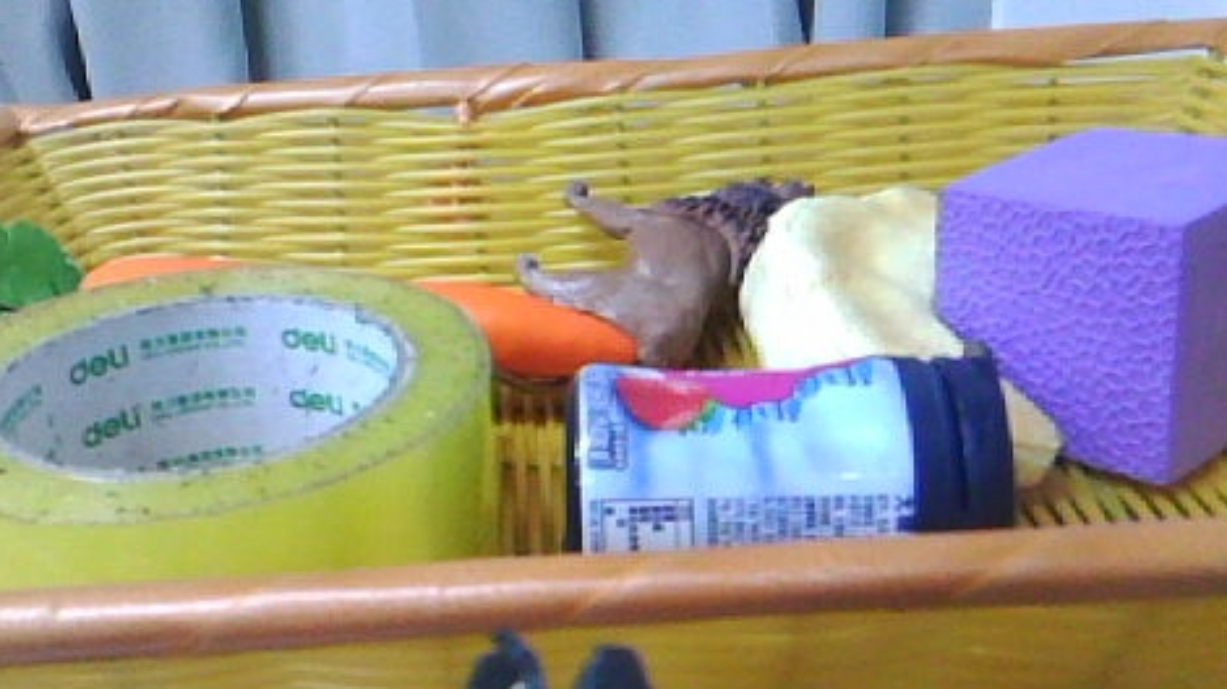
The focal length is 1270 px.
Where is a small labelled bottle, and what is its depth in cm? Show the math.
Position in the image: (883, 444)
Endpoints: (567, 460), (1010, 444)
Apparent span = √((1010 − 567)² + (460 − 444)²) = 443 px
True span ≈ 8.1 cm
Distance from the camera = focal length × true span / apparent span = 1270 × 8.1 / 443 = 23.2 cm
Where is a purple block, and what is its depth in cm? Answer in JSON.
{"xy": [1126, 264], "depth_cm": 27.1}
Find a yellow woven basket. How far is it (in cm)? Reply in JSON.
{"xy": [1139, 635], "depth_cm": 16.6}
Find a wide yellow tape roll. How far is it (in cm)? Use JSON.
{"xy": [233, 421], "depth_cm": 29.9}
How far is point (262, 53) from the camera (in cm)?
62.8
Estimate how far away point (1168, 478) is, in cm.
28.3
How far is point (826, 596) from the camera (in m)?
0.156
